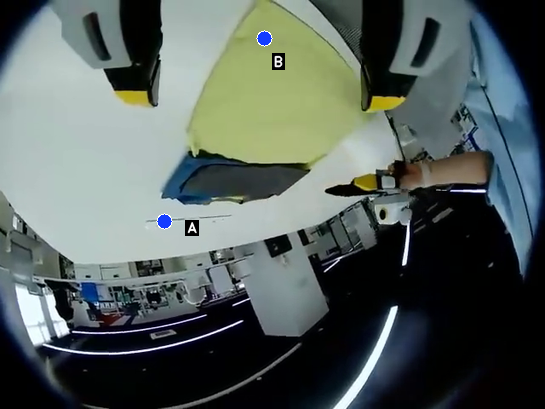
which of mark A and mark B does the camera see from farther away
Mark A
